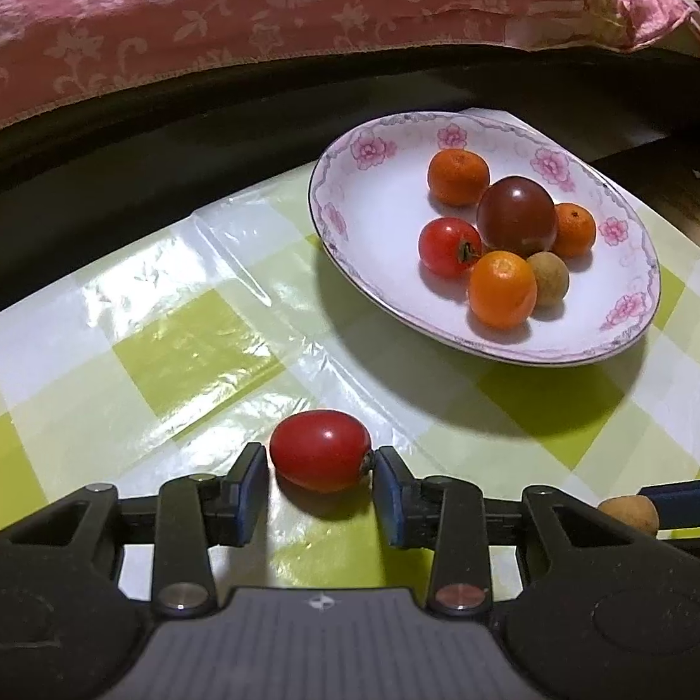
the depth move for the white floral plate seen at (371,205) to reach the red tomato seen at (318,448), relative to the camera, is closer
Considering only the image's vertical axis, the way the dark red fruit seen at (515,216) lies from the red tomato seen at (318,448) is up.
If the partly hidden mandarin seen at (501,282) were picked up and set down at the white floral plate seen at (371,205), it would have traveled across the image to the left.
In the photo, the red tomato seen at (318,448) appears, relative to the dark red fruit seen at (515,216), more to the left.
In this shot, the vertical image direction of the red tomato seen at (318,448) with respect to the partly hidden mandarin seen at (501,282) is down.
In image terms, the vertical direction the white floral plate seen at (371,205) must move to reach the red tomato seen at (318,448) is down.
